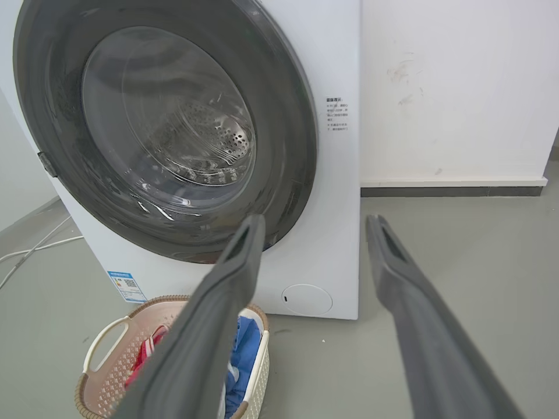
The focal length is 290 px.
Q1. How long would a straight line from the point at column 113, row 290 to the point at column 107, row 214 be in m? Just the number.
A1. 0.436

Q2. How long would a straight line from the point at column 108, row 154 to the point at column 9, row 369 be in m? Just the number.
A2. 0.617

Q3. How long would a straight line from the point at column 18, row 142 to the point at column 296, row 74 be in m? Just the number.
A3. 1.325

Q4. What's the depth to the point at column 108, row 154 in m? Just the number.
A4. 0.554

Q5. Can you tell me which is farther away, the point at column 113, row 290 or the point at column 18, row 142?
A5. point at column 18, row 142

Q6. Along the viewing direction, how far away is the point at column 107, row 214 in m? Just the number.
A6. 0.575

